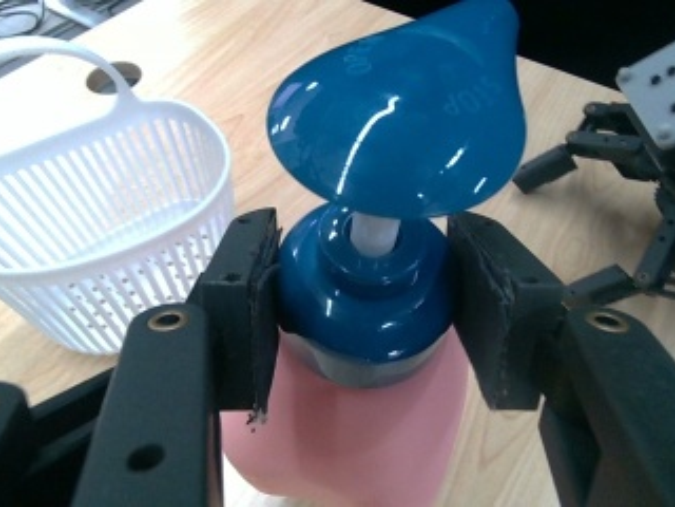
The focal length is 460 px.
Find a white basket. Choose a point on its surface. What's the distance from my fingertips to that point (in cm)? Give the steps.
Where the fingertips would meet: pixel (374, 261), depth ≈ 11.2 cm
White basket: pixel (81, 220), depth ≈ 28.3 cm
Forward = object depth − fingertip depth = 28.3 − 11.2 = 17.1 cm
Right of the fingertips ≈ -16.6 cm
Down from the fingertips ≈ -2.2 cm
Total distance = √(forward² + right² + down²) = √(17.1² + (-16.6)² + (-2.2)²) = 23.9 cm
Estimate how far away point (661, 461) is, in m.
0.047
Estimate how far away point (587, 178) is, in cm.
35.2
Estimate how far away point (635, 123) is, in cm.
26.2
